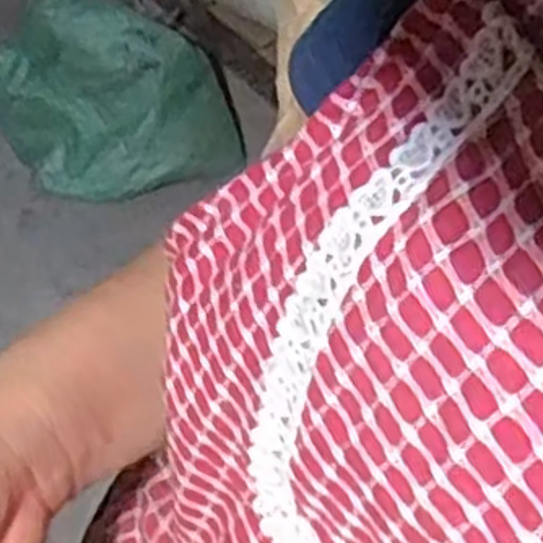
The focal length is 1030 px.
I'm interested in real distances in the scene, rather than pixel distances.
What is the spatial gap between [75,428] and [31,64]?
1.322 m

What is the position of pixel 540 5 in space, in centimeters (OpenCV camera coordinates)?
(5.6, -5.6, 22.1)

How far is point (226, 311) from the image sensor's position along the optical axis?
0.286m

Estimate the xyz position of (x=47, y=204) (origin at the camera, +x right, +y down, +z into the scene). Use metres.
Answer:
(-0.354, -0.107, 1.608)

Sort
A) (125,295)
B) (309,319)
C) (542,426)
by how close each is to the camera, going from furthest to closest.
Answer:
(125,295) > (309,319) > (542,426)

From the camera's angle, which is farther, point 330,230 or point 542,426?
point 330,230

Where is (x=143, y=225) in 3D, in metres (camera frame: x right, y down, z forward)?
(-0.206, -0.075, 1.657)

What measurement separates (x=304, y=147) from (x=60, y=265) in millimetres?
1358

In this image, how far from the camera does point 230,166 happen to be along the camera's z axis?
1757mm

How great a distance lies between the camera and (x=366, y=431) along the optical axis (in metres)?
0.242

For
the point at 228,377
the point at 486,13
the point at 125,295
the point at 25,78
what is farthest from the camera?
the point at 25,78

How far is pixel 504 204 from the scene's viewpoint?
0.211 m

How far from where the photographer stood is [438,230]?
0.724 feet

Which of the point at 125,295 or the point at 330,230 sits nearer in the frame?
the point at 330,230

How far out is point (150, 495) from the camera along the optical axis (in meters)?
0.418

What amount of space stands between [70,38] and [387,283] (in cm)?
144.4

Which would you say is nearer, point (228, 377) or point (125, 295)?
point (228, 377)

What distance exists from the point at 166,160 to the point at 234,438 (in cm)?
136.3

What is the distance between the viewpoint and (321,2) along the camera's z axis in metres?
1.097

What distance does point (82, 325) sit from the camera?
0.337 m

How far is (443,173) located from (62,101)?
1.436 m

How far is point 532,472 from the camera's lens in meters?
0.207
